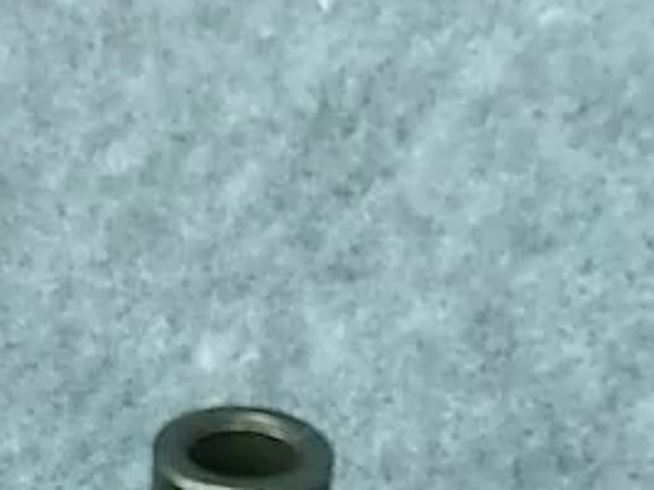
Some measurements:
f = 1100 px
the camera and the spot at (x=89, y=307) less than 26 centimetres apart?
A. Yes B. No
A. Yes
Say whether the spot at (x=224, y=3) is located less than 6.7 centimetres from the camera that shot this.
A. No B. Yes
A. No
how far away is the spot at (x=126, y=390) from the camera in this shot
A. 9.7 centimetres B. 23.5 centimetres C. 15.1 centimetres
C. 15.1 centimetres
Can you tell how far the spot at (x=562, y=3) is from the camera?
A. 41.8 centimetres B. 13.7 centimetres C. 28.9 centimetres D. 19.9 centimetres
B. 13.7 centimetres
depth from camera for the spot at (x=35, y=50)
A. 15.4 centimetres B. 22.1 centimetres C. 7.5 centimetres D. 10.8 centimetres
A. 15.4 centimetres
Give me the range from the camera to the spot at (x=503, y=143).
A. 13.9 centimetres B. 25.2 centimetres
A. 13.9 centimetres
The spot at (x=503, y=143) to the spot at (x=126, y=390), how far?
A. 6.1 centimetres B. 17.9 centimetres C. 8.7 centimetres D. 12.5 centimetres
A. 6.1 centimetres
